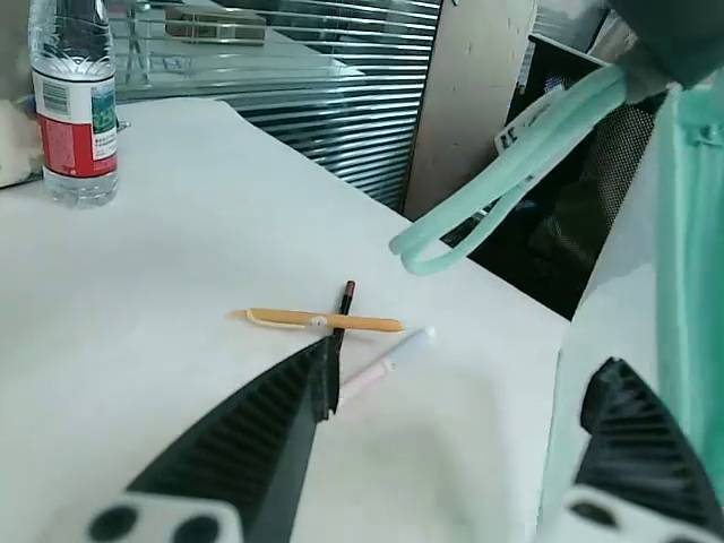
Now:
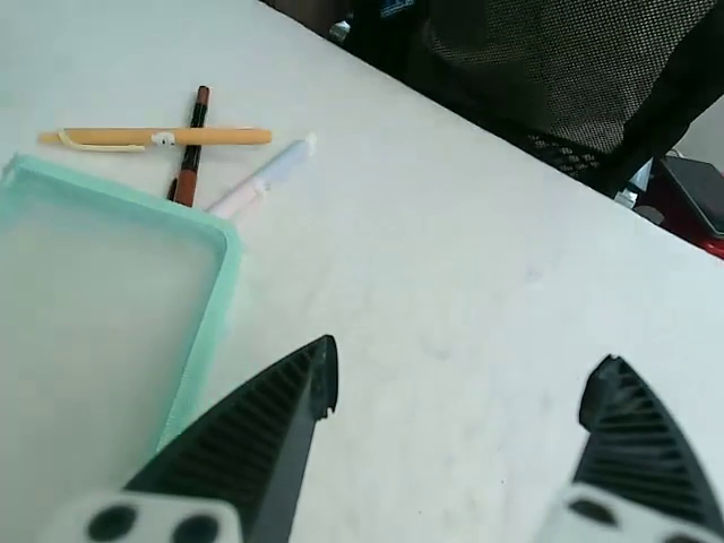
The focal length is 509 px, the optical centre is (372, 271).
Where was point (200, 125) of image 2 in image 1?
[346, 312]
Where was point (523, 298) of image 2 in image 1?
hidden
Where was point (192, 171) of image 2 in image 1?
[337, 348]
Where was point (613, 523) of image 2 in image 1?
on the gripper
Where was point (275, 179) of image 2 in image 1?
[399, 361]
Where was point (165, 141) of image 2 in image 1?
[320, 323]
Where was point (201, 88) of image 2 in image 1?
[349, 283]
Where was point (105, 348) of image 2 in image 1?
hidden
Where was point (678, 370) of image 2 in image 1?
out of view
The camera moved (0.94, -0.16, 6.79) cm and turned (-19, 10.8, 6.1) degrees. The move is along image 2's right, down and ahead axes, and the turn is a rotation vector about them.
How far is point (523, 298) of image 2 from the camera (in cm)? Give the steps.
Match in image 1: hidden, so can't triangulate
Depth by eye ≈ 34.7 cm
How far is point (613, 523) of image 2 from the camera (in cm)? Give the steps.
Match in image 1: it moves with the camera, so can't triangulate
Depth by eye ≈ 7.2 cm
